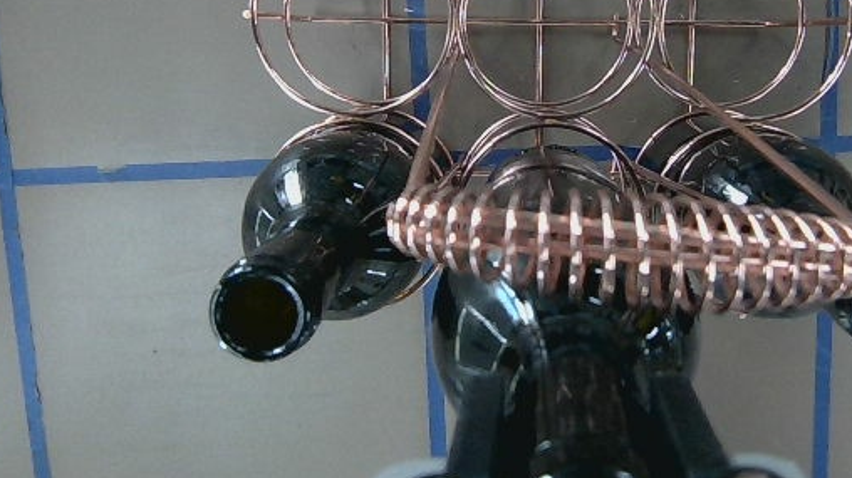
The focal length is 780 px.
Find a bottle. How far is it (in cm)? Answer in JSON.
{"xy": [321, 260], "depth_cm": 22.2}
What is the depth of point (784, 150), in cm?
29.9
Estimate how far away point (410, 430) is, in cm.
47.6
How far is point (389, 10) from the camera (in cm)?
44.1
